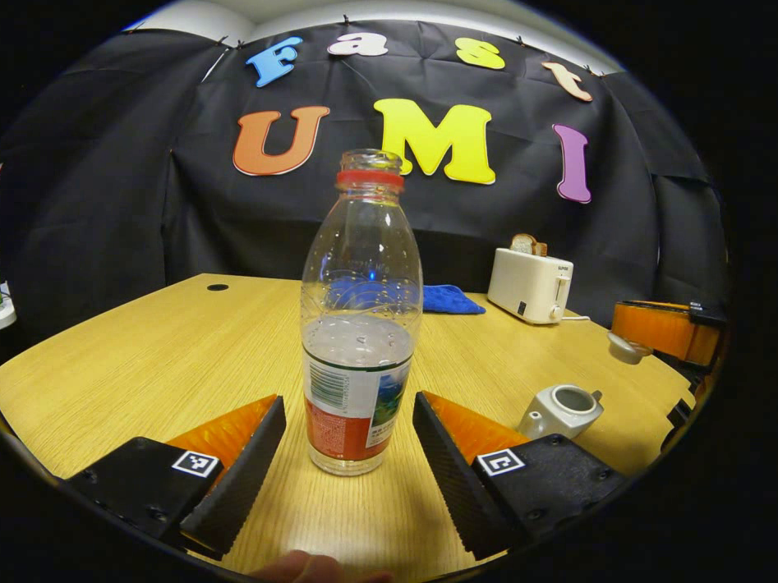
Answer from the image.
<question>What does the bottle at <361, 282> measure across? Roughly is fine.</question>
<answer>5 cm or so.</answer>
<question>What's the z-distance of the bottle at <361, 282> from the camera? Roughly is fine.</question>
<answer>Approximately 10 cm.</answer>
